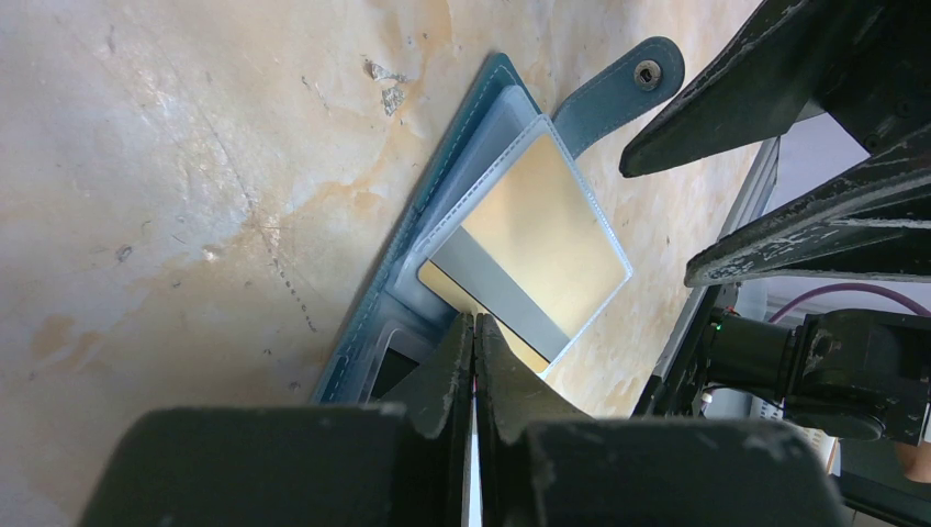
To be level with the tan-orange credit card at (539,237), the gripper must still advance 2.1 centimeters.
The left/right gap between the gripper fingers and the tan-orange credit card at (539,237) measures 2.1 centimeters right.
